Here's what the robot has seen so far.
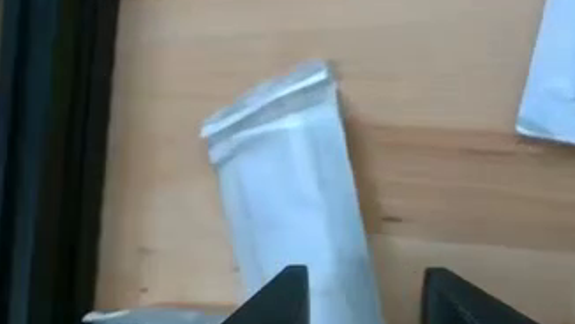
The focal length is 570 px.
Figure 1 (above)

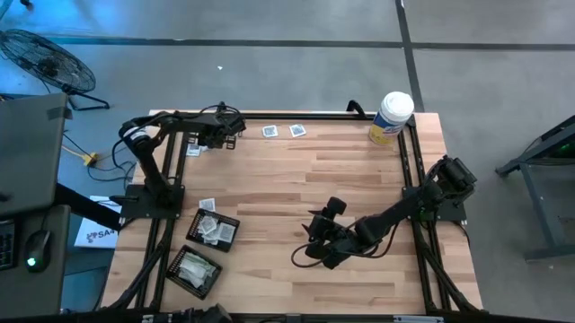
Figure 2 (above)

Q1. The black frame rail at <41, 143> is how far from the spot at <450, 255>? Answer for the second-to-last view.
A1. 104 mm

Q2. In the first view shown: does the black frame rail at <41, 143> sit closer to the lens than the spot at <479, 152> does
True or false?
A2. false

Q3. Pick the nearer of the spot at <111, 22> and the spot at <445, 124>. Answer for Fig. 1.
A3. the spot at <445, 124>

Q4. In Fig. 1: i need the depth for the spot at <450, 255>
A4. 108 mm

